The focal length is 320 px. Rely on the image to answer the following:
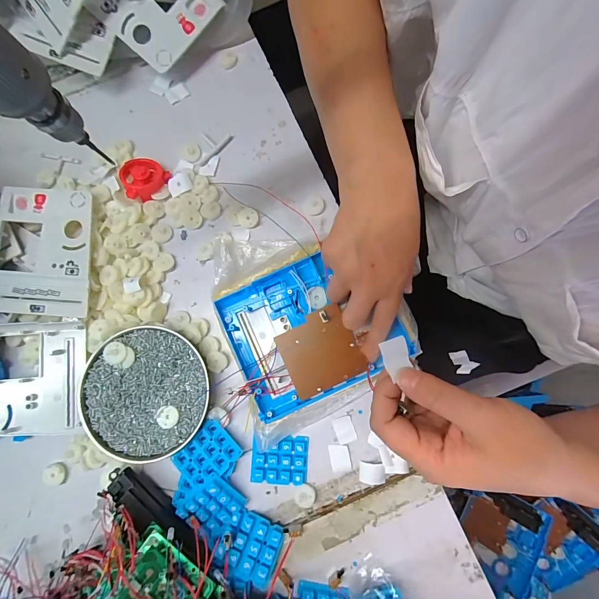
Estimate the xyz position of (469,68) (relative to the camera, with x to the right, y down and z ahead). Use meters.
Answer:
(0.120, -0.163, 0.227)

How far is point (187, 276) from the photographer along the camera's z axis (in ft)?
1.240

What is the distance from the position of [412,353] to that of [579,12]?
254 mm

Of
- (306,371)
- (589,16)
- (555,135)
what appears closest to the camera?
(589,16)

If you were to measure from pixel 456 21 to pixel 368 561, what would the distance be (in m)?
0.450

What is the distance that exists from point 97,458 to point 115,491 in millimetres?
49

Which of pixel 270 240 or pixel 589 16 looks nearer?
pixel 589 16

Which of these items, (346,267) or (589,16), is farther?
(346,267)

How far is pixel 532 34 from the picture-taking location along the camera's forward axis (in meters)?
0.193

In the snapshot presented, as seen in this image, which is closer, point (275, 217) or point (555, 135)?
point (555, 135)

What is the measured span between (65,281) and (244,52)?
1.163 feet

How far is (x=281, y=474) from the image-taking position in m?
0.336

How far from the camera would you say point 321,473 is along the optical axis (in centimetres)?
34.1

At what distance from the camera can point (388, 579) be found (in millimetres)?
308

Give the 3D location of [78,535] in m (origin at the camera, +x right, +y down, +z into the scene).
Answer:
(-0.229, 0.245, 0.334)

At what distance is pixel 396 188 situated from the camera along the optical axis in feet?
0.840

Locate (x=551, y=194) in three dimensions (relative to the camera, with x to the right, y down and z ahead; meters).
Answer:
(0.162, -0.068, 0.207)

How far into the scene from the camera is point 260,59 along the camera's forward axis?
40.9 centimetres

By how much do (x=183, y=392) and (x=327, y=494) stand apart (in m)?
0.188

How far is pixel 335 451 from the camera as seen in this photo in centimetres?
34.2

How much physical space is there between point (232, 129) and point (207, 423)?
1.141 ft

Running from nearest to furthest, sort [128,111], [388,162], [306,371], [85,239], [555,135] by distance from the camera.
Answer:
[555,135], [388,162], [306,371], [85,239], [128,111]

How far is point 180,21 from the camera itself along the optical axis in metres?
0.371
